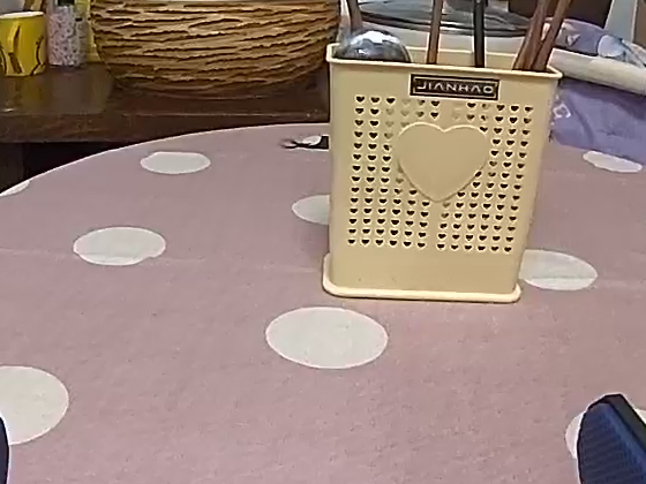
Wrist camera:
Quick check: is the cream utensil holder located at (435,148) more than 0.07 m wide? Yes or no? yes
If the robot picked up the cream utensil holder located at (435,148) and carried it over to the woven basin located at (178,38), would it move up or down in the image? up
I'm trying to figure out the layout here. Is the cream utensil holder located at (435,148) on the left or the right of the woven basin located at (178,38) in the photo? right
